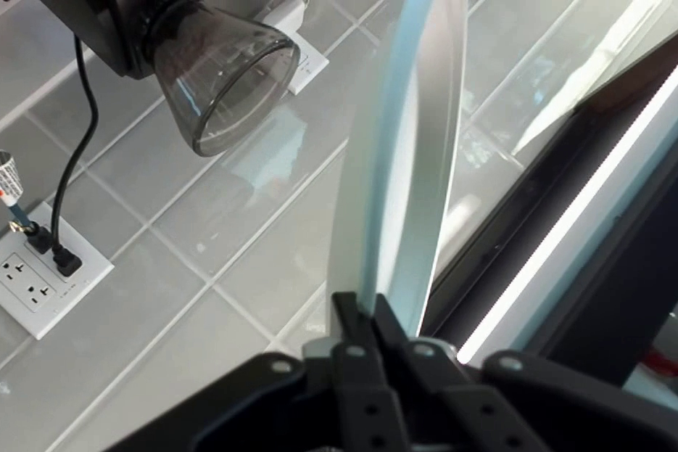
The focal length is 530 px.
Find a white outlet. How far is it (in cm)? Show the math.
Pixel: (38, 294)
Opposite edges: (3, 307), (76, 231)
Apparent size = sqrt((76 - 3)^2 + (307 - 231)^2) = 105 px
Physical size ≈ 11.6 cm
Depth = focal length * physical size / apparent size = 530 * 11.6 / 105 = 58.6 cm
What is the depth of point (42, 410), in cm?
58.1
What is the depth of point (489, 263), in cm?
63.6
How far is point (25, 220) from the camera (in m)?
0.54
